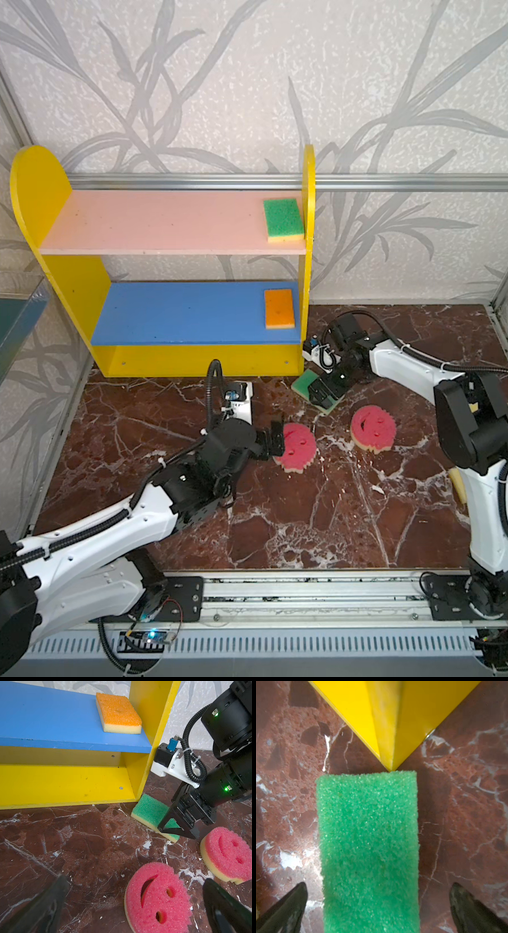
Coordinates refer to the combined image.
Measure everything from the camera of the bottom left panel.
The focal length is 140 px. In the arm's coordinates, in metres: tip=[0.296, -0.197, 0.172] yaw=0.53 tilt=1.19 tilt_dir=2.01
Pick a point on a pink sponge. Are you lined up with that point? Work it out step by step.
Pink sponge: pixel (157, 899)
Spot straight below the gripper: (107, 916)
Offset right in the image ≈ 0.067 m
Offset up in the image ≈ 0.018 m
Image right, in the arm's axes = (cos(yaw), sin(yaw)) = (cos(0.53), sin(0.53)) = (0.863, 0.506)
Image up, in the arm's axes = (-sin(yaw), cos(yaw)) = (-0.506, 0.863)
Move = offset right · image right + offset up · image up = 0.067 · (0.863, 0.506) + 0.018 · (-0.506, 0.863) = (0.049, 0.049) m
Target = tip + move = (0.296, -0.197) + (0.049, 0.049) = (0.345, -0.148) m
Distance to move = √(0.049² + 0.049²) = 0.069 m
Lined up (within 0.02 m)? 0.069 ≥ 0.02, so no
